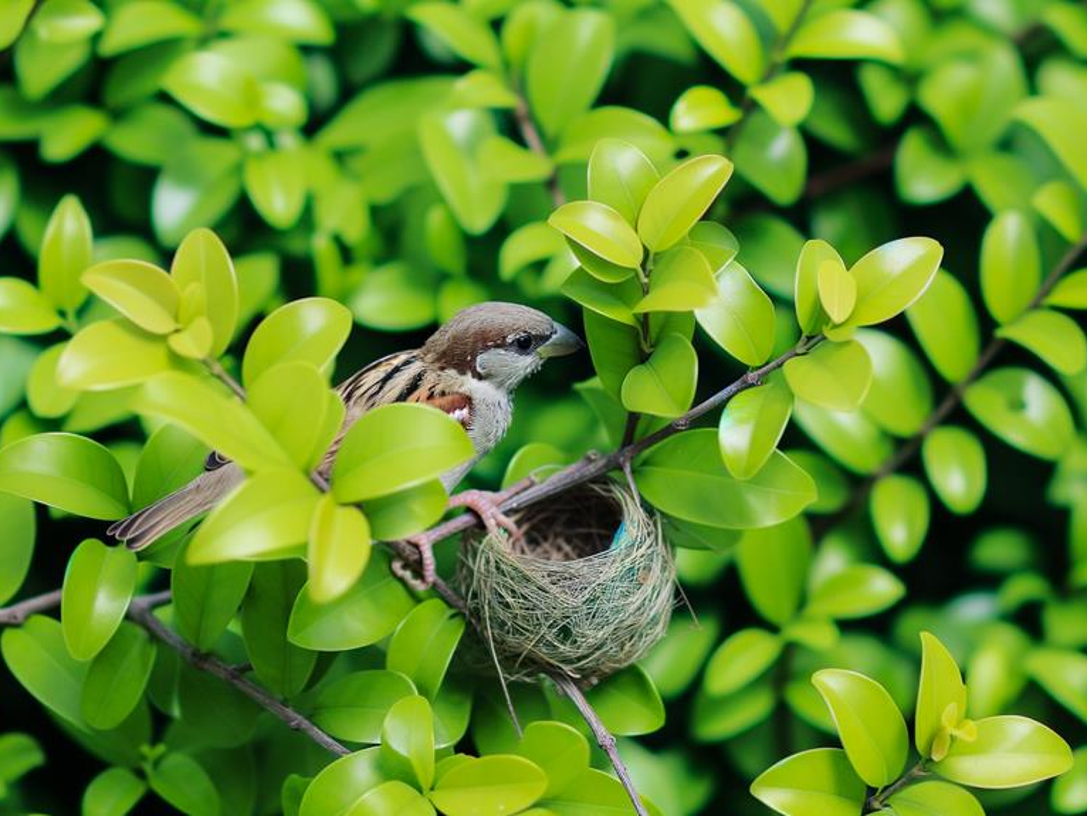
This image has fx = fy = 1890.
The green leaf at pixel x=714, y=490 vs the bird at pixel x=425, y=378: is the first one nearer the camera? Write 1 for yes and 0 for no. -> 1
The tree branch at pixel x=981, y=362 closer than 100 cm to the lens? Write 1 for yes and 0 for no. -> 1
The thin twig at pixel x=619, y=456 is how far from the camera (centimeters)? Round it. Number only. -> 51
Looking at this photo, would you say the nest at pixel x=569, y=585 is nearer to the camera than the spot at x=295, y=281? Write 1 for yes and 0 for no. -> 1
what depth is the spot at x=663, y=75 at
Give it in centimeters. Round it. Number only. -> 66
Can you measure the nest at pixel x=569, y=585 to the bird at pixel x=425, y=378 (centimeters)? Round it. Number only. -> 10
